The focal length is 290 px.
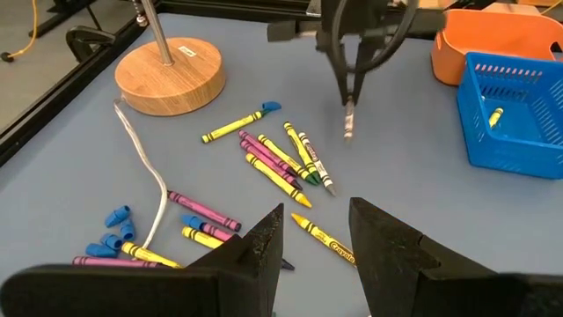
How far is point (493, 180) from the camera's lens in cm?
29.9

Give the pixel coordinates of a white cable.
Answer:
(161, 186)

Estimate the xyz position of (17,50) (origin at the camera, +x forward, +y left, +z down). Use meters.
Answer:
(1.981, 1.870, -0.777)

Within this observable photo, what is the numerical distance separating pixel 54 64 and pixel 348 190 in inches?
91.71

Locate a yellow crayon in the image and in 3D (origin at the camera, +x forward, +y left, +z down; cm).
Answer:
(321, 237), at (25.5, -3.4, 6.8)

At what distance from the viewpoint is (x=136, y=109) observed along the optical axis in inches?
14.23

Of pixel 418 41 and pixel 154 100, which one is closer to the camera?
pixel 154 100

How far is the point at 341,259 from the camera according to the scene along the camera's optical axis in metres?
0.25

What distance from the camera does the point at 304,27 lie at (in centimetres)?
31.7

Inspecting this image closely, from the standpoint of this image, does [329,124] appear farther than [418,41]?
No

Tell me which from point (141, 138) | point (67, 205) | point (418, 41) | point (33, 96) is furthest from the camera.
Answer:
point (33, 96)

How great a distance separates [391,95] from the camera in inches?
15.10

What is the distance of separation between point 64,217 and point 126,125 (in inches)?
4.41

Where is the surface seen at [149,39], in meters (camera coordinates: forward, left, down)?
(0.478, 0.227, -0.207)

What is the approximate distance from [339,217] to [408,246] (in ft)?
0.69

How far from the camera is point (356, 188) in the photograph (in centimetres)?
29.3

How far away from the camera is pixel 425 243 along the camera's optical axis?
6.9 cm

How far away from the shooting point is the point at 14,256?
251 mm

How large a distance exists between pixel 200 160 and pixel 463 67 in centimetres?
34.8
